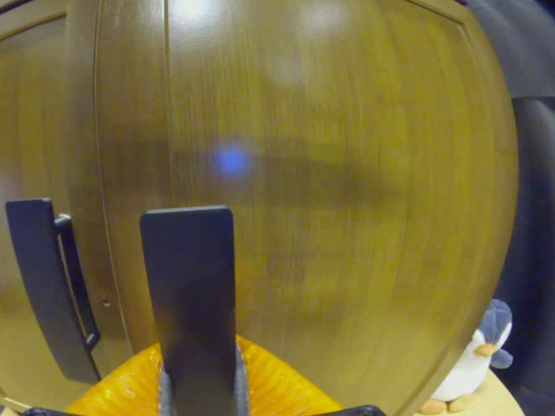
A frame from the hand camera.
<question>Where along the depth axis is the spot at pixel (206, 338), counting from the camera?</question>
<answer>About 10.4 centimetres.</answer>
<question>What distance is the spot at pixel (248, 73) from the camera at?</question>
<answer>About 14.8 centimetres.</answer>
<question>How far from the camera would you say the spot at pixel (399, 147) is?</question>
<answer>About 16.9 centimetres.</answer>
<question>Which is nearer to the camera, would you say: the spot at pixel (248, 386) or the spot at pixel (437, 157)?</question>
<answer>The spot at pixel (248, 386).</answer>
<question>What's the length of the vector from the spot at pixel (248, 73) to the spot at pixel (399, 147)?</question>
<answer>About 10.1 centimetres.</answer>
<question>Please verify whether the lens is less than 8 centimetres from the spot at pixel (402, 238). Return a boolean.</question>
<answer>False</answer>
